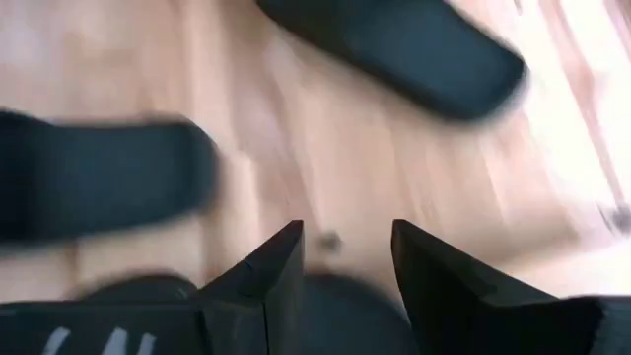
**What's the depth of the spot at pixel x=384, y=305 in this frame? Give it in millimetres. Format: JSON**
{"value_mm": 215}

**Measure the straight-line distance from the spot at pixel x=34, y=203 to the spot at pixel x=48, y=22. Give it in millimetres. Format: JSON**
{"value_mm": 175}

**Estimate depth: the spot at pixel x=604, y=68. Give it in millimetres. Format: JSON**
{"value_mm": 265}

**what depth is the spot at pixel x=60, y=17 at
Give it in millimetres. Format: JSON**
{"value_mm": 278}

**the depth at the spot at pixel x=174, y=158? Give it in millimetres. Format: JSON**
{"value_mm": 218}

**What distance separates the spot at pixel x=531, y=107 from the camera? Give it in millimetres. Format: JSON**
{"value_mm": 257}

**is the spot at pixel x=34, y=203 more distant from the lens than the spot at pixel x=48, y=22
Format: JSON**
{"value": false}

